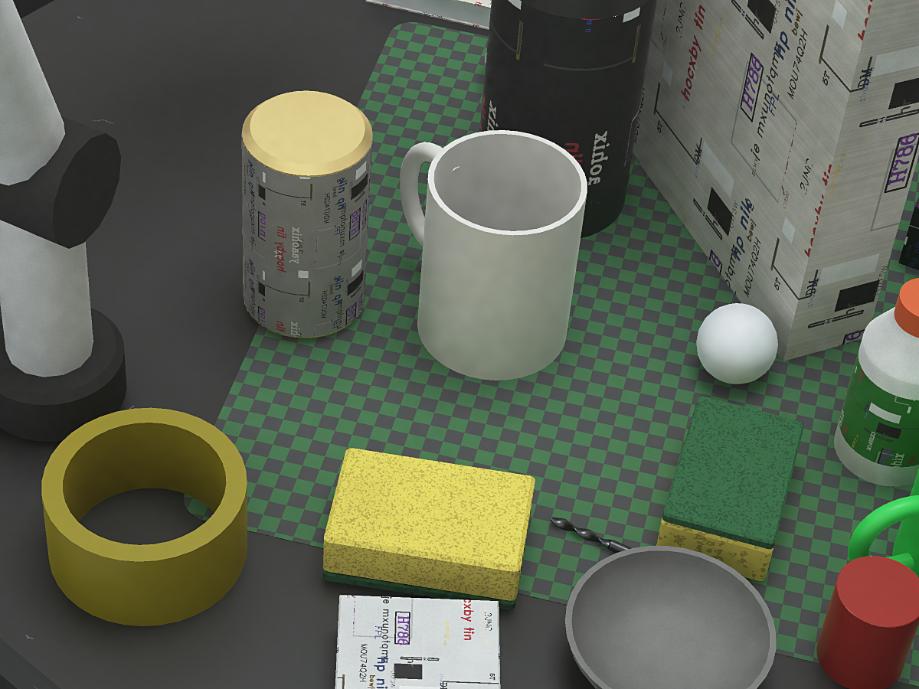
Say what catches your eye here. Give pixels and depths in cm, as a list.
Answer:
- bowl [668, 623]: 101.5 cm
- can [305, 213]: 107.0 cm

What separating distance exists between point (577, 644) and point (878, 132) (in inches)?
11.57

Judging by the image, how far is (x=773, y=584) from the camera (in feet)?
3.42

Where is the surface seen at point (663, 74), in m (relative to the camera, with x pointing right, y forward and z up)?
(0.115, 1.201, 0.152)

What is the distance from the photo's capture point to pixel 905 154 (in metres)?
1.07

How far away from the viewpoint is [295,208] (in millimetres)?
1068

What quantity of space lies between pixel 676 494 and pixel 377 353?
0.629 ft

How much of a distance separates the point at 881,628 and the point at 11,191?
1.450 ft

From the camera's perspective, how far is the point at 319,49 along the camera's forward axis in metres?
1.32

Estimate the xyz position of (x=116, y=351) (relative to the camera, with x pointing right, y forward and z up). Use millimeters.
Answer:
(-173, 1076, -3)

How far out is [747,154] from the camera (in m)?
1.13

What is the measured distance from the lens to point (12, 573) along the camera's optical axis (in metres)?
1.01

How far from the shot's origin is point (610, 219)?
1.22 m

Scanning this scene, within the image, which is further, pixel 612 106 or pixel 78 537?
pixel 612 106

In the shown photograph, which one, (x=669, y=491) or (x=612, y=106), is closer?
(x=669, y=491)

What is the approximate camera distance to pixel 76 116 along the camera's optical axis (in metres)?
1.26

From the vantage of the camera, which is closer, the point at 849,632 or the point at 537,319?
the point at 849,632

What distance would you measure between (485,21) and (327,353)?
0.31 metres
